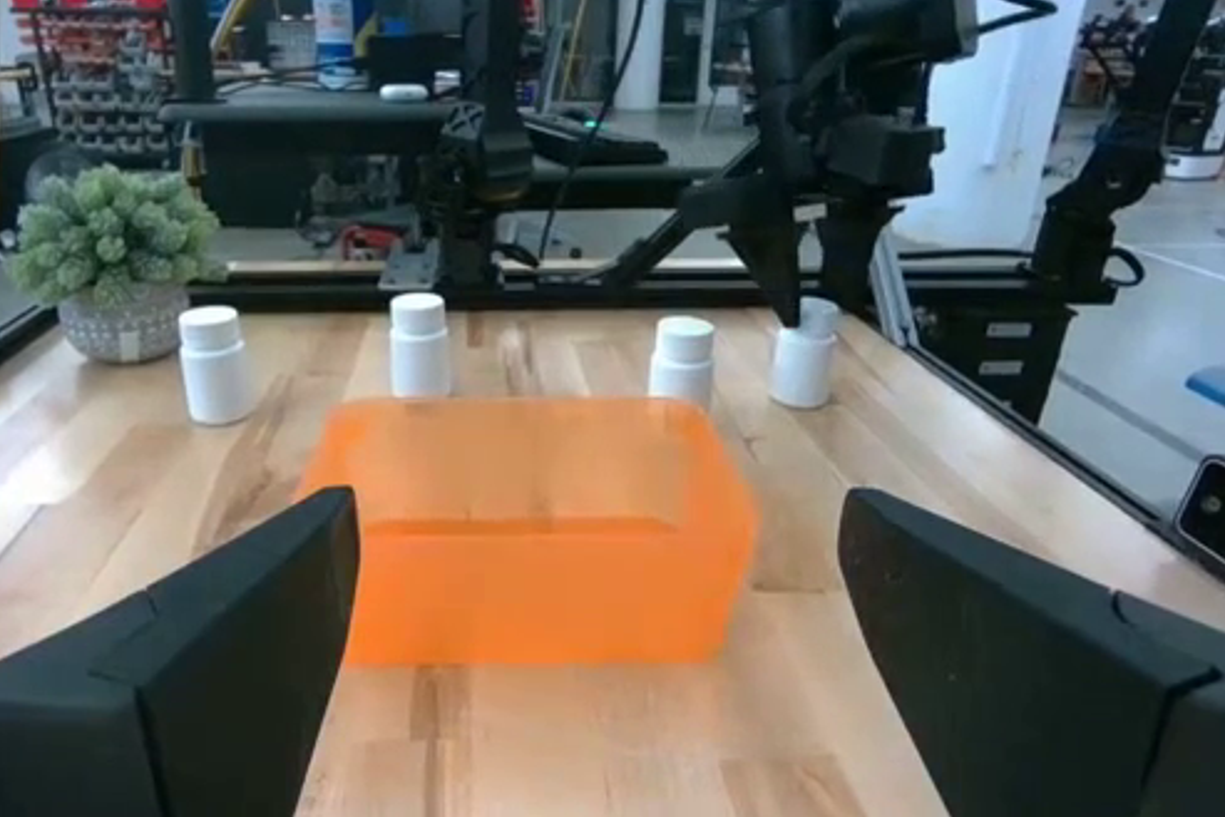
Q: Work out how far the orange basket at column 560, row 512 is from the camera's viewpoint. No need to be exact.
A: 450 mm
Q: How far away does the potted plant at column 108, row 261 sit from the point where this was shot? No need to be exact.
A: 607 mm
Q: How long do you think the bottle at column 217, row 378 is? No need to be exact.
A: 82 mm
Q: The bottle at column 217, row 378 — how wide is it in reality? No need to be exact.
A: 44 mm
